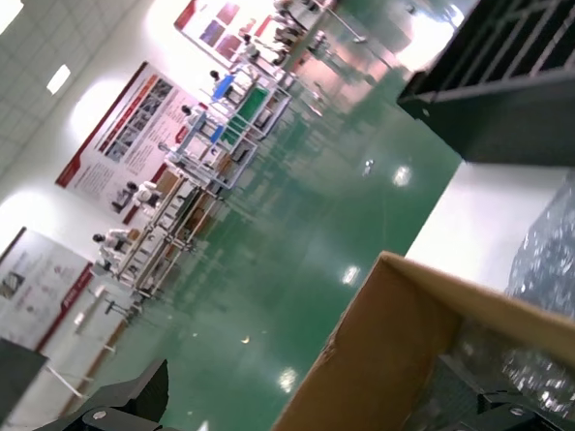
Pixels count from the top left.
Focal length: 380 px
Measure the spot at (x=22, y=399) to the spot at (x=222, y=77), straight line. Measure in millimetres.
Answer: Somewhere around 6024mm.
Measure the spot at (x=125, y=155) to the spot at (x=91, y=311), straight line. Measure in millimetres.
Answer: Somewhere around 2627mm.
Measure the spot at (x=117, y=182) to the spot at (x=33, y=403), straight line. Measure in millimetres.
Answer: Somewhere around 3646mm.
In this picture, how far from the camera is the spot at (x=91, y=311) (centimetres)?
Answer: Depth: 615.0cm.
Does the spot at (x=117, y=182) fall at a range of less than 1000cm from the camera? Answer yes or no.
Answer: yes
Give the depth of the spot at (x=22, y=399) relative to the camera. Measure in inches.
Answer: 228.5in from the camera.
